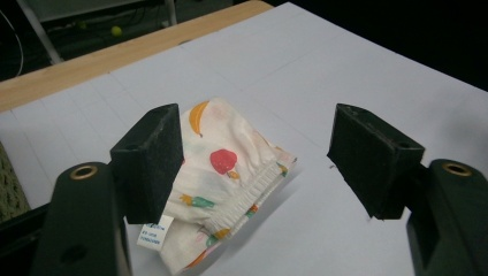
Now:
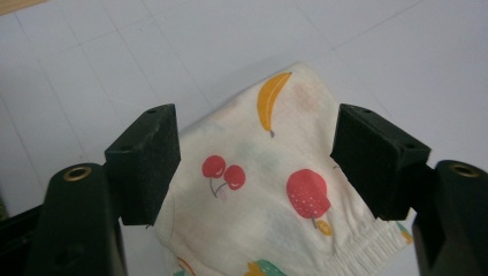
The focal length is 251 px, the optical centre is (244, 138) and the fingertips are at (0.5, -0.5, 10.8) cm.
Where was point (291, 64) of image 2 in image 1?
[210, 98]
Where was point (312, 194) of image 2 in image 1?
[226, 161]
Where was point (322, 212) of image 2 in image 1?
[232, 167]
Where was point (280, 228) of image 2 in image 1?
[207, 182]
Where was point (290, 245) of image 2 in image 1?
[214, 189]
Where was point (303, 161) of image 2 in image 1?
[221, 146]
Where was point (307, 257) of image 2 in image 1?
[224, 191]
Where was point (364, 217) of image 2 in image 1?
[259, 166]
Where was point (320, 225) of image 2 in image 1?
[231, 174]
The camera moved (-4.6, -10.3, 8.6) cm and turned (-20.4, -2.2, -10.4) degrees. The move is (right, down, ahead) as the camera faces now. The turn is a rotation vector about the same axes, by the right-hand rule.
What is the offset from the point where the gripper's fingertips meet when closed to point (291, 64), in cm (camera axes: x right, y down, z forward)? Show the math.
In image 1: (210, 98)
Lens distortion: small
Corrected for the turn = (210, 98) rotated by (20.4, 2.2, 10.4) degrees = (234, -9)
Disparity in y = -9 − 64 = -73 px
Pixels from centre = -9 − 138 = -147 px
Depth = (focal length × move down − pixels from centre × move ahead) ÷ disparity = (251 × (-10.3) − (-147) × 8.6) ÷ (-73) = (-2585.3 − (-1264.2)) ÷ (-73) = -1321.1 ÷ (-73) = 18.1 cm
Right of the camera = (x − centre x) × depth ÷ focal length = (291 − 244) × 18.1 ÷ 251 = 3.4 cm
Down from the camera = (y − centre y) × depth ÷ focal length = (64 − 138) × 18.1 ÷ 251 = -5.3 cm
From the fingertips = (right, down, depth) − fingertips = (3.4, -5.3, 18.1) − (0.5, -0.5, 10.8) = (2.9, -4.8, 7.3) cm
Between the fingers? no
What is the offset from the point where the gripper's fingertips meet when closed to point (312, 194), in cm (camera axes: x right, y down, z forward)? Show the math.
In image 1: (226, 161)
Lens distortion: small
Corrected for the turn = (226, 161) rotated by (20.4, 2.2, 10.4) degrees = (240, 68)
Disparity in y = 68 − 194 = -126 px
Pixels from centre = 68 − 138 = -70 px
Depth = (focal length × move down − pixels from centre × move ahead) ÷ disparity = (251 × (-10.3) − (-70) × 8.6) ÷ (-126) = (-2585.3 − (-602)) ÷ (-126) = -1983.3 ÷ (-126) = 15.7 cm
Right of the camera = (x − centre x) × depth ÷ focal length = (312 − 244) × 15.7 ÷ 251 = 4.3 cm
Down from the camera = (y − centre y) × depth ÷ focal length = (194 − 138) × 15.7 ÷ 251 = 3.5 cm
From the fingertips = (right, down, depth) − fingertips = (4.3, 3.5, 15.7) − (0.5, -0.5, 10.8) = (3.8, 4.0, 4.9) cm
Between the fingers? no
